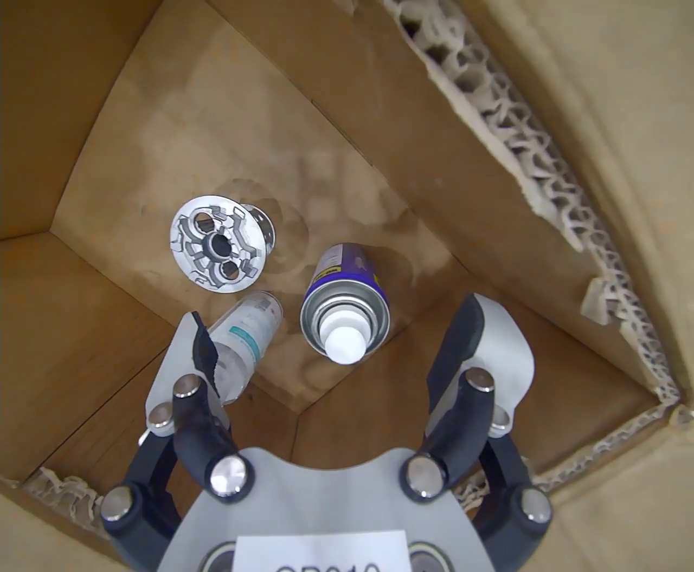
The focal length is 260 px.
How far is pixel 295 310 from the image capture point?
229 mm

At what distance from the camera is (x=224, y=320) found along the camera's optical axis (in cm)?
18.0

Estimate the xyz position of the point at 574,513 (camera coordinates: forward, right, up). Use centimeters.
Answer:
(7.3, 7.5, -7.3)

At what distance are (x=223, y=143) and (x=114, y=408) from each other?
0.628ft

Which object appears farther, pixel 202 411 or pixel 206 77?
pixel 206 77

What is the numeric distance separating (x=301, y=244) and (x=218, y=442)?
0.158m

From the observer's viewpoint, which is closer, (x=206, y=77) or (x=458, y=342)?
(x=458, y=342)

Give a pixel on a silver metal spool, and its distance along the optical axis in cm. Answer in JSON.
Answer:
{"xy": [219, 245], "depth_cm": 16.3}

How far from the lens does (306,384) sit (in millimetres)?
257

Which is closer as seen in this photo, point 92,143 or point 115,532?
point 115,532

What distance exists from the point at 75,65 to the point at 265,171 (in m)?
0.127

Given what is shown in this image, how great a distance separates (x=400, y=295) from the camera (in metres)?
0.221

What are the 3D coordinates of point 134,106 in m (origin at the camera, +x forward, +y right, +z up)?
(0.175, -0.146, 0.126)

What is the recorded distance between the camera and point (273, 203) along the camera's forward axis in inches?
7.76

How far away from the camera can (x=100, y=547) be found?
11.2 cm

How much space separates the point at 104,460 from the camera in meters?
0.140

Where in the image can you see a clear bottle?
(253, 325)

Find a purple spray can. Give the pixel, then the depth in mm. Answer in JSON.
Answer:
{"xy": [347, 296], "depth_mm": 112}

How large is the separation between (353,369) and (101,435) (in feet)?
0.607

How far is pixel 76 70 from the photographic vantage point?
14.0cm
